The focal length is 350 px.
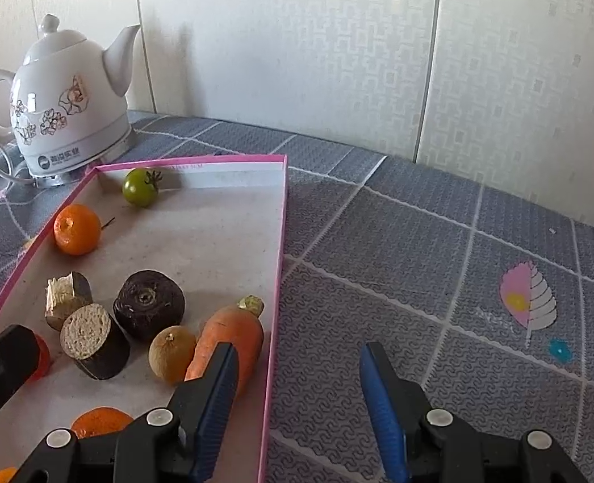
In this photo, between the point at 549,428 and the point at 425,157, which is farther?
the point at 425,157

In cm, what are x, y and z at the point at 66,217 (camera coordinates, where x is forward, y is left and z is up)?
(22.2, 17.3, 2.0)

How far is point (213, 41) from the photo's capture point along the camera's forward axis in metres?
0.37

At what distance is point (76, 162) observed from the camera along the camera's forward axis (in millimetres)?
328

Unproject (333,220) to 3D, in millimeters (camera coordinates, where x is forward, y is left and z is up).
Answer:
(263, -27, 16)

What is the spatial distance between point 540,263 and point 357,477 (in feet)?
0.70

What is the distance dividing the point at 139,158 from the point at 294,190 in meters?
0.19

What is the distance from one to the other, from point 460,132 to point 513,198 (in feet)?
0.27

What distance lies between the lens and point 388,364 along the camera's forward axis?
0.331 ft

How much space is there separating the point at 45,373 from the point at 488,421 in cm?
25.3

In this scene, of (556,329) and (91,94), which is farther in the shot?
(91,94)

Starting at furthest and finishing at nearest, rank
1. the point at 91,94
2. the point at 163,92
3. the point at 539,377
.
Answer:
1. the point at 163,92
2. the point at 91,94
3. the point at 539,377

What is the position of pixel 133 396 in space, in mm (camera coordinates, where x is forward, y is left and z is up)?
(157, 86, -81)

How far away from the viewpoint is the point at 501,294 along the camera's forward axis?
0.21 m

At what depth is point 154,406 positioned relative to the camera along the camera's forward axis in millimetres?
153

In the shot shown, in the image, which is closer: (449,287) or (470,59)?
(449,287)

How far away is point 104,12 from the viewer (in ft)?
1.31

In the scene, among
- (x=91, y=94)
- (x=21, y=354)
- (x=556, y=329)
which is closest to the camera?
(x=21, y=354)

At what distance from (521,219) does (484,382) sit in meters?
0.18

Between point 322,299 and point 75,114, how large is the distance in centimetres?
31.6

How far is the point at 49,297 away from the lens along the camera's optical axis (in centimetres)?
17.3

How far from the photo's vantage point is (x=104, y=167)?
11.29 inches

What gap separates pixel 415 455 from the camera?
0.07 m
